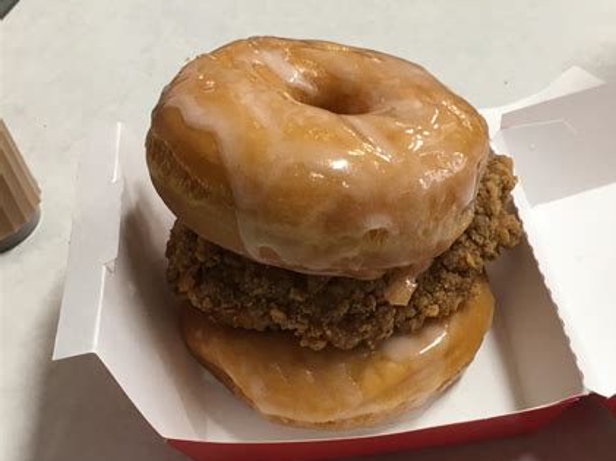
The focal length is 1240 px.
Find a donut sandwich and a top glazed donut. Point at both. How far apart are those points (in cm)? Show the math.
Donut sandwich: at (328, 227), depth ≈ 33.7 cm
Top glazed donut: at (316, 157), depth ≈ 33.5 cm
Offset in the image plane ≈ 1.9 cm
Depth offset = 33.7 - 33.5 = 0.2 cm
Straight-line distance = √(offset in the image plane² + depth offset²) = √(1.9² + 0.2²) = 1.9 cm
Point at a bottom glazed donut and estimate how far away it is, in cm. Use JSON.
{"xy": [340, 370], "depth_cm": 37.2}
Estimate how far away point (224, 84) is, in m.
0.351
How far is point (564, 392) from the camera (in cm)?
37.3
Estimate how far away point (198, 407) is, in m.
0.389
